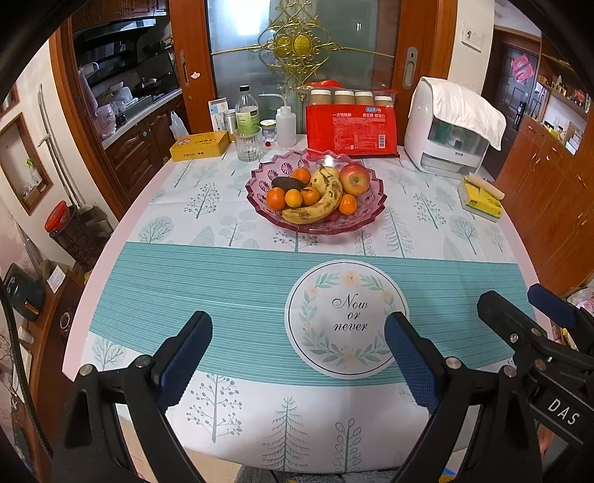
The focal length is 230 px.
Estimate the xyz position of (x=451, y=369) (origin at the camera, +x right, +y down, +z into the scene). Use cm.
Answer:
(5.8, 4.4, 6.2)

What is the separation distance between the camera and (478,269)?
38.3 cm

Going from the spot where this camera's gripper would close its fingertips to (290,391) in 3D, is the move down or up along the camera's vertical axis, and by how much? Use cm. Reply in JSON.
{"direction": "down", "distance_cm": 15.6}

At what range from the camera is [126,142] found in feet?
3.472

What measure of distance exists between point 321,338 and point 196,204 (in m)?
0.407

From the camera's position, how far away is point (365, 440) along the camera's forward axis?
22.2 cm

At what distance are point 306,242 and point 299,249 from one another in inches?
0.83

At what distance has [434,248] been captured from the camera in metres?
0.420

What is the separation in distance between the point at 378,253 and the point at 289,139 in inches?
17.91

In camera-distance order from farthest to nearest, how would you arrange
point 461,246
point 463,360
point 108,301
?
point 461,246
point 108,301
point 463,360

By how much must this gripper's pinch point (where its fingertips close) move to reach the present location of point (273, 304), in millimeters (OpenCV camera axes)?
(-35, 47, 223)

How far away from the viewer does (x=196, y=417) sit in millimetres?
239

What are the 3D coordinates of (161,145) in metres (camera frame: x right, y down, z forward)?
(-1.070, -0.845, 1.446)

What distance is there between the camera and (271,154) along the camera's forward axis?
635 millimetres

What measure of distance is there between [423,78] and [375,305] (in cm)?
62.5

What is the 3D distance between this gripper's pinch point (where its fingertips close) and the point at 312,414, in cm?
22.1

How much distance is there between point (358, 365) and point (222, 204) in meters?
0.427

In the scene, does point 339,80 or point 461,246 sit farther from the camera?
point 339,80

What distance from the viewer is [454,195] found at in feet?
1.754

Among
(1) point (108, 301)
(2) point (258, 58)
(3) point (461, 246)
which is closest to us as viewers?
(1) point (108, 301)

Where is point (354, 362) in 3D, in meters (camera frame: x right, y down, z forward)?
(0.085, 0.160, 0.296)

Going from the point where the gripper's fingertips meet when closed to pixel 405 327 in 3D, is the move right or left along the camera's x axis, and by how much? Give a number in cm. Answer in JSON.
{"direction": "right", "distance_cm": 5.0}

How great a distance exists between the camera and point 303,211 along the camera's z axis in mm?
405

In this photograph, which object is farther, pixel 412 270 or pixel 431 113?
pixel 431 113

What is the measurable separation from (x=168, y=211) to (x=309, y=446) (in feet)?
1.807

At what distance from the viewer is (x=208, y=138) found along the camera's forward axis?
0.626m

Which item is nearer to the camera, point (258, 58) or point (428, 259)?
point (428, 259)
